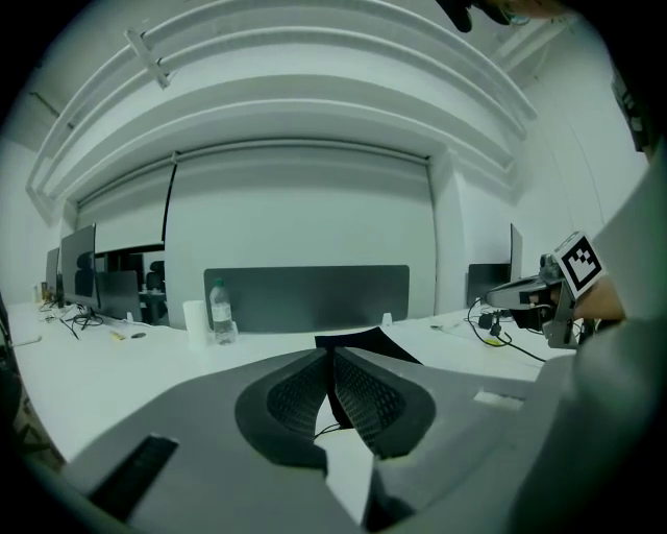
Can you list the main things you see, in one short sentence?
I see a white desk, a clear bottle, a white cylinder, monitors, cables, a dark divider panel and a gripper with a black-and-white square marker.
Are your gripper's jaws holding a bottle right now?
No, the bottle is standing on the desk.
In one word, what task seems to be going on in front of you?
Unclear
Need depth of the spot @ (366, 342) from the camera.
About 0.476 metres
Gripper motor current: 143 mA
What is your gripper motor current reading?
143 mA
